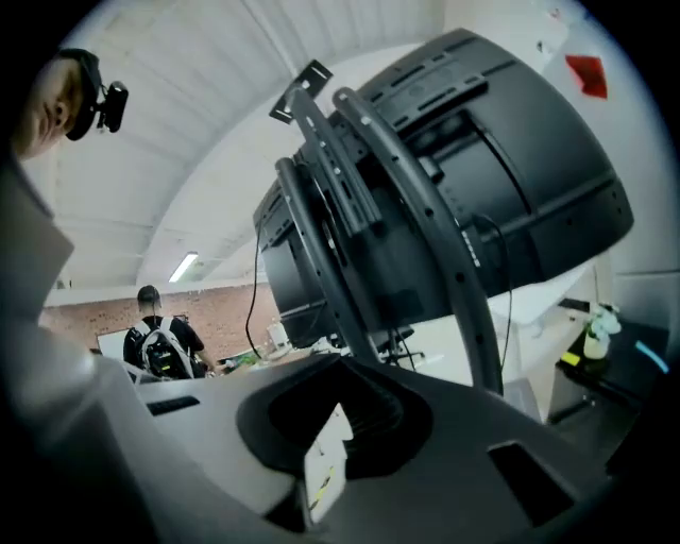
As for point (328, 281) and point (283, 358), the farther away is point (283, 358).
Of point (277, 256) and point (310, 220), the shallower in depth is point (310, 220).
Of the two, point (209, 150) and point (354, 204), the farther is point (209, 150).
